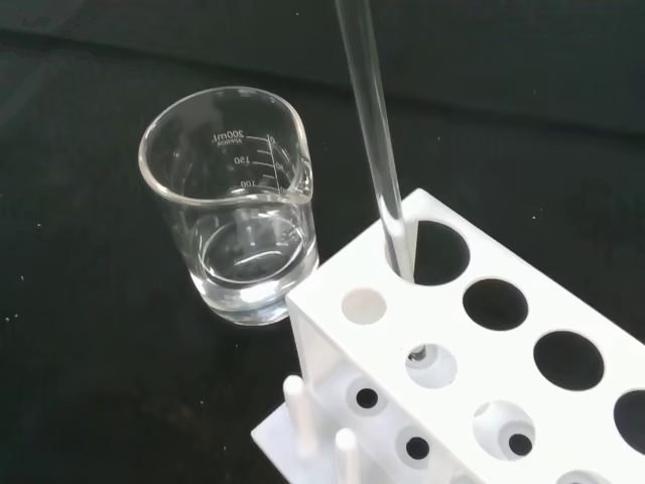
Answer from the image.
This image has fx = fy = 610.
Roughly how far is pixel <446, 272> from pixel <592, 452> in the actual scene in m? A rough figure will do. 0.08
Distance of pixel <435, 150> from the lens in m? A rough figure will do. 0.38
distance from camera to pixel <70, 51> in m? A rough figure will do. 0.46
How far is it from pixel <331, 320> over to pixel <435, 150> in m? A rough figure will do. 0.20
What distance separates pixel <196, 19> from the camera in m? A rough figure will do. 0.47
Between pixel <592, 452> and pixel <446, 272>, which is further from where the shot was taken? pixel <446, 272>
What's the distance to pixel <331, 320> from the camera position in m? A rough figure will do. 0.21
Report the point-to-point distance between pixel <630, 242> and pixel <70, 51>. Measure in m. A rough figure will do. 0.40
